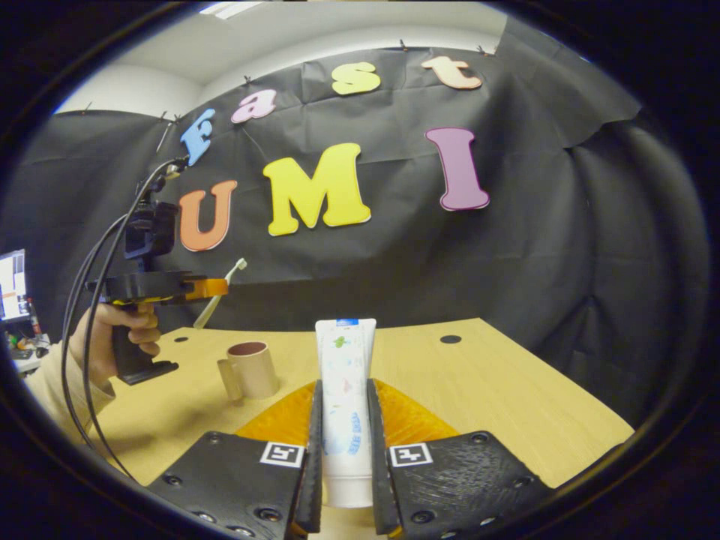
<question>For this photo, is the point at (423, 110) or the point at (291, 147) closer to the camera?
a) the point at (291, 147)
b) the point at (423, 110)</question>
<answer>b) the point at (423, 110)</answer>
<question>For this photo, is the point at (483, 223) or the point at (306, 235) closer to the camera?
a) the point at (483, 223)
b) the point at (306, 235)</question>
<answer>a) the point at (483, 223)</answer>
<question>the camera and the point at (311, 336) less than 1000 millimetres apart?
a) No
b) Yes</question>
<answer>b) Yes</answer>
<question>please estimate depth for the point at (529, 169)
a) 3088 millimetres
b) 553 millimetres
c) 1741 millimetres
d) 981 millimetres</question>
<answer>b) 553 millimetres</answer>
